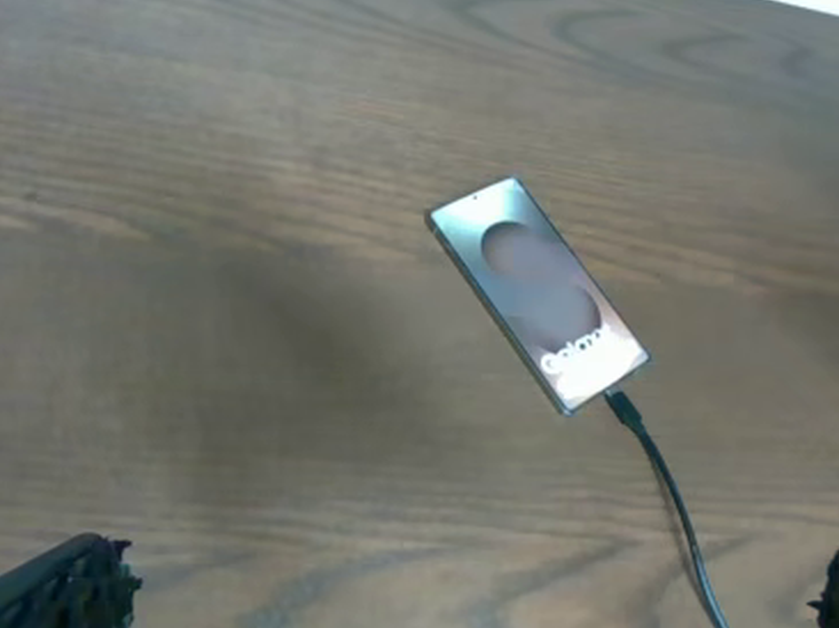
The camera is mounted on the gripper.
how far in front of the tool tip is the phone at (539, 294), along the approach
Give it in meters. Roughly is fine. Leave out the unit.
0.38
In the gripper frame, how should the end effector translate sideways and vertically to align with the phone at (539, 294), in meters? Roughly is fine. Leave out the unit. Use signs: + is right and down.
[0.04, 0.13]
